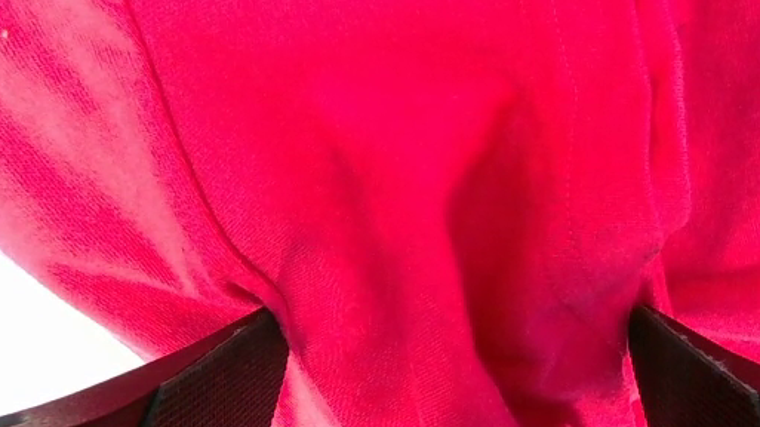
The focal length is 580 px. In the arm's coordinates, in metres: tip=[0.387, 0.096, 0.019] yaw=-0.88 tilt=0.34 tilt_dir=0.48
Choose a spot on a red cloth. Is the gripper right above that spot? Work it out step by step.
Red cloth: pixel (442, 126)
Spot straight below the gripper: (455, 315)
Gap right in the image ≈ -0.002 m
Gap up in the image ≈ 0.054 m
Image right, in the arm's axes = (cos(yaw), sin(yaw)) = (cos(-0.88), sin(-0.88)) = (0.637, -0.771)
Image up, in the arm's axes = (-sin(yaw), cos(yaw)) = (0.771, 0.637)
Move = gap right × image right + gap up × image up = -0.002 × (0.637, -0.771) + 0.054 × (0.771, 0.637) = (0.040, 0.036) m
New position = tip + move = (0.387, 0.096) + (0.040, 0.036) = (0.427, 0.132) m
Length of the move = √(0.040² + 0.036²) = 0.054 m
Lined up (within 0.02 m)? 0.054 ≥ 0.02, so no
